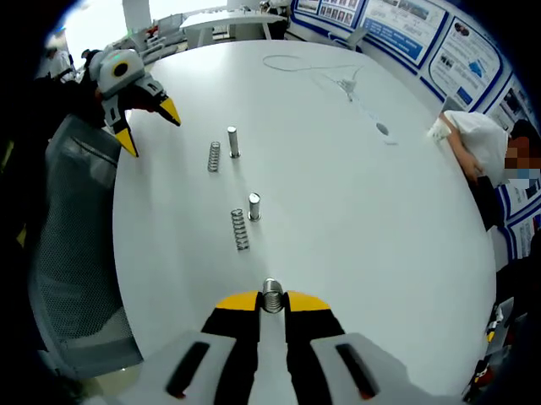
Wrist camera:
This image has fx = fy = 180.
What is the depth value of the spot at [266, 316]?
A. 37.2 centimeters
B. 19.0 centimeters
B
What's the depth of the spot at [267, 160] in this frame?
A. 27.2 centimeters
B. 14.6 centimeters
A
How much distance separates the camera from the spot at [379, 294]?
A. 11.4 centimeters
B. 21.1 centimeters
B
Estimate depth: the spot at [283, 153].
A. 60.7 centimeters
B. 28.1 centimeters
B
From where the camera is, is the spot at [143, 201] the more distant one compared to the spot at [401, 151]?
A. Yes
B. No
B
